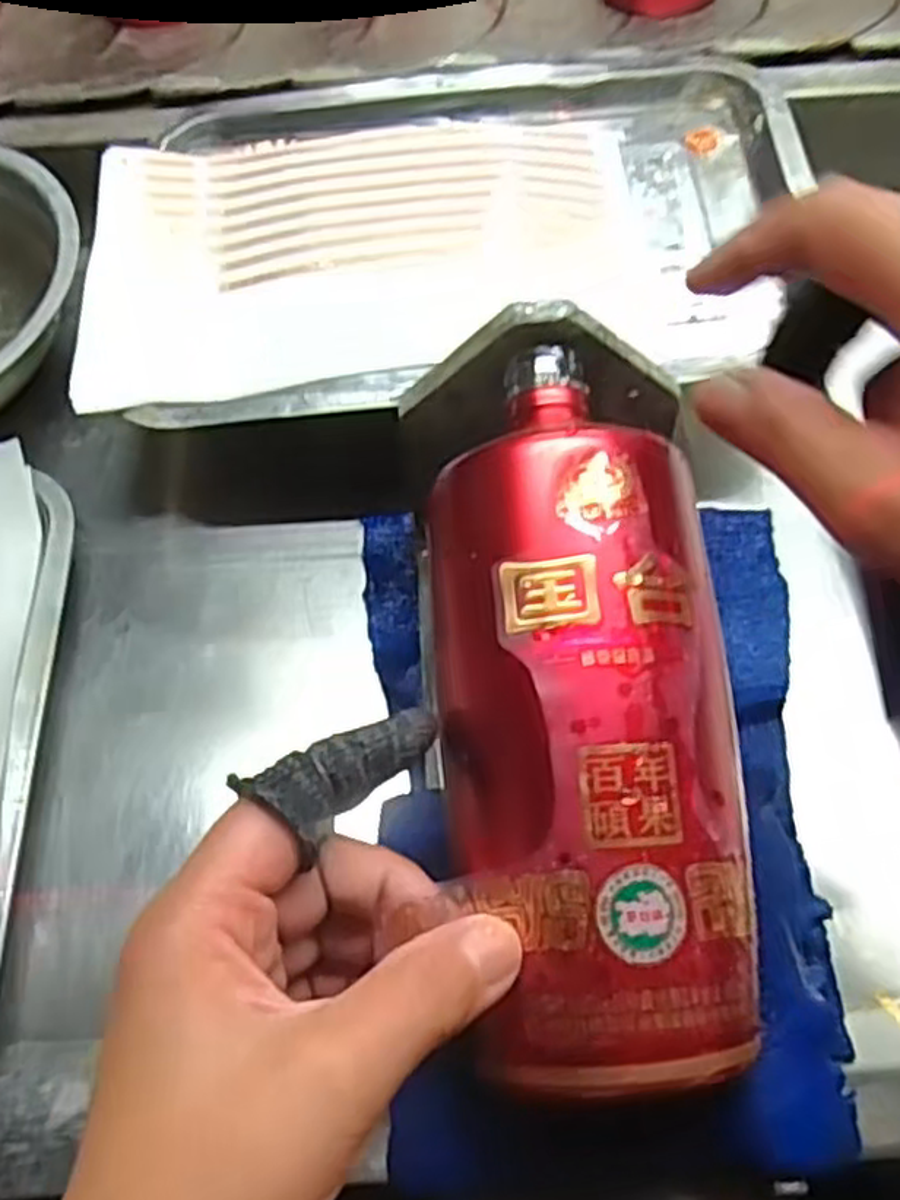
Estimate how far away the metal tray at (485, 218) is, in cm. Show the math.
Opposite edges: (92, 246), (810, 181)
Physical span ≈ 33.3 cm
Apparent span = √((810 − 92)² + (246 − 181)²) = 721 px
Focal length ≈ 960 px
Depth = focal length × physical span / apparent span = 960 × 33.3 / 721 = 44.3 cm
